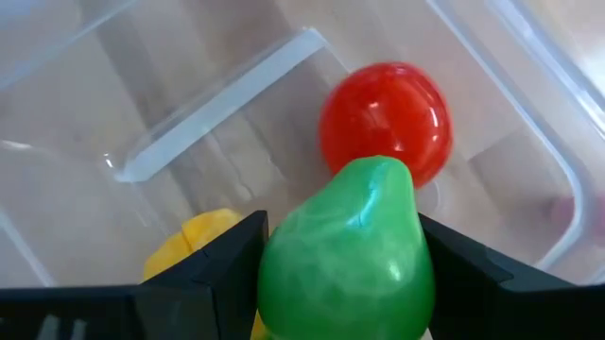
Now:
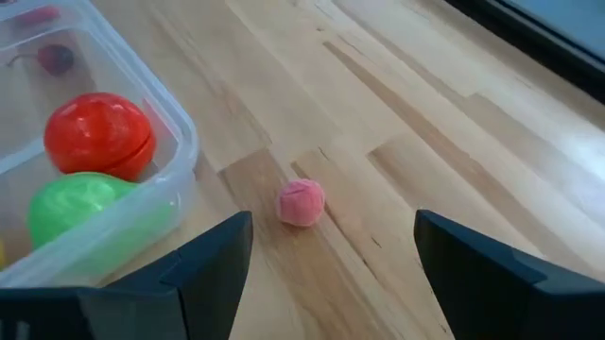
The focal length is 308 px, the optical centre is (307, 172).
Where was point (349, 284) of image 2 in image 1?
out of view
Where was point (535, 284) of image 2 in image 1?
on the gripper
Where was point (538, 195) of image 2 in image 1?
out of view
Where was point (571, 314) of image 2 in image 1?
on the gripper
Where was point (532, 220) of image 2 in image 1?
out of view
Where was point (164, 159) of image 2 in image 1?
hidden
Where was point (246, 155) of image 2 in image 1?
[505, 138]
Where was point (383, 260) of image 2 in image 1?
out of view
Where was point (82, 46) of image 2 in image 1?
out of view
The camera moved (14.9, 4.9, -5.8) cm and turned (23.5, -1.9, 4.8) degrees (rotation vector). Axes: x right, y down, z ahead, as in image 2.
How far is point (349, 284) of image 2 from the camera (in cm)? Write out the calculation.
In image 1: out of view, so can't triangulate
Depth ≈ 16.7 cm
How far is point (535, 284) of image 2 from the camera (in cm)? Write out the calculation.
In image 1: it moves with the camera, so can't triangulate
Depth ≈ 5.8 cm
